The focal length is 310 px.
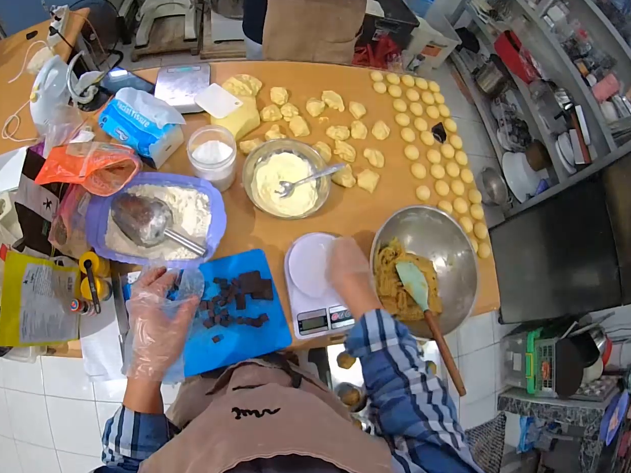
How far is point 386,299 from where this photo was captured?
24.57 inches

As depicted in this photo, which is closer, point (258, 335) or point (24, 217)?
point (24, 217)

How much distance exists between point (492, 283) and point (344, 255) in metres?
0.510

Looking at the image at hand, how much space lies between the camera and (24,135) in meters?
0.519

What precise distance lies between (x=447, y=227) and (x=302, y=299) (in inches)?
14.15

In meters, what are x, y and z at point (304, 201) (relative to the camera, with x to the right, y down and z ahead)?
(-0.022, -0.070, 0.620)

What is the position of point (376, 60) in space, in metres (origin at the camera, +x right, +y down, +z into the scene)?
(0.434, -1.121, 1.758)

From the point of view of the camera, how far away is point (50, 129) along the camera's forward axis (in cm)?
48.3

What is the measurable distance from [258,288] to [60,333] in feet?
1.290

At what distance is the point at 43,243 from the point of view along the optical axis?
39.5 cm

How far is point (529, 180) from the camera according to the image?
160.2 centimetres

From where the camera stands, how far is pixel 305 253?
59.5 centimetres

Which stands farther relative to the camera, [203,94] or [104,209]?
[203,94]

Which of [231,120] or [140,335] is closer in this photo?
[140,335]

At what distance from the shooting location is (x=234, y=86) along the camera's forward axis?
67.0cm

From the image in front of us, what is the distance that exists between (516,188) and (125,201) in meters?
1.930

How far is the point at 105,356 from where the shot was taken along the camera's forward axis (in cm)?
46.2

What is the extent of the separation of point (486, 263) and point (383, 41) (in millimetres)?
1557

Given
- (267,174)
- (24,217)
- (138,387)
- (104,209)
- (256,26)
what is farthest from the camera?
(256,26)

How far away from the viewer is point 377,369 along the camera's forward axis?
0.388 metres

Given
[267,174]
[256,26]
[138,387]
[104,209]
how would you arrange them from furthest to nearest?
[256,26]
[267,174]
[104,209]
[138,387]

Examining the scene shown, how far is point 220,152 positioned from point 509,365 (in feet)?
5.969

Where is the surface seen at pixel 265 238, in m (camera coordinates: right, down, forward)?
(-0.101, 0.004, 0.621)
